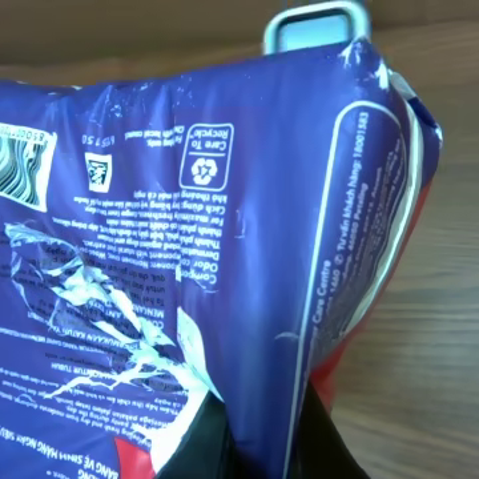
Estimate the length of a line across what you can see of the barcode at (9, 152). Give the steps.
True span: about 1.8 cm
Endpoints: (2, 198), (14, 125)
Span in pixels = sqrt((14 - 2)^2 + (198 - 125)^2) = 74 px
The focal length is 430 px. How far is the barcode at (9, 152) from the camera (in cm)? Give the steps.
Distance = focal length * true span / span in pixels = 430 * 1.8 / 74 = 10.5 cm
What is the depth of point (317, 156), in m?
0.068
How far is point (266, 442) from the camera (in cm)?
7.1
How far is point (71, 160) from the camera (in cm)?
9.6
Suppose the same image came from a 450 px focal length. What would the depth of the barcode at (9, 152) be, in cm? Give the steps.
Distance = focal length * true span / span in pixels = 450 * 1.8 / 74 = 10.9 cm
